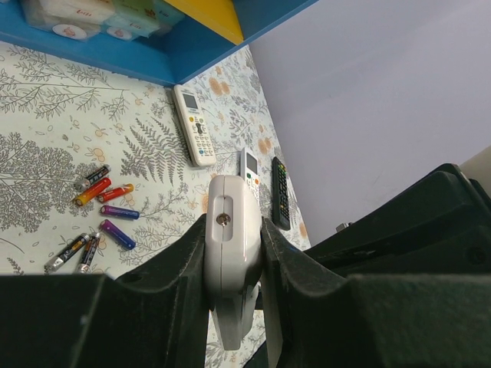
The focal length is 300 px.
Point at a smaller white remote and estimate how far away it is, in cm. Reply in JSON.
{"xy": [249, 164], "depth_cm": 58.5}
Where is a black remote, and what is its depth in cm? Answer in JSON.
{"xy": [280, 189], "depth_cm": 67.7}
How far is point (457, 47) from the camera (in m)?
0.63
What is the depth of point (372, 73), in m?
0.72
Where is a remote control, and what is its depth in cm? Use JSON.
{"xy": [192, 118], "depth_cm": 46.3}
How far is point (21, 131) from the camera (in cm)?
27.2
